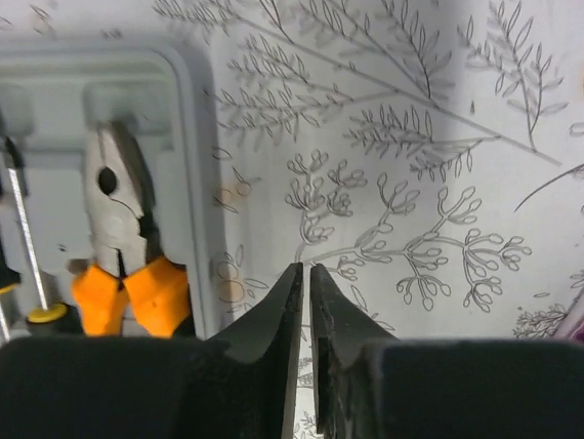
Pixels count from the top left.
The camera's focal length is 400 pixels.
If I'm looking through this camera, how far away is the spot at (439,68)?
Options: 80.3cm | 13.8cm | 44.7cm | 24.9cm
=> 13.8cm
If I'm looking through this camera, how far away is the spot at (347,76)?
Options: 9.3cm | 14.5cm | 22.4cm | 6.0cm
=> 14.5cm
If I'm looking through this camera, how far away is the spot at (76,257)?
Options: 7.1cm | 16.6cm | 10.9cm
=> 16.6cm
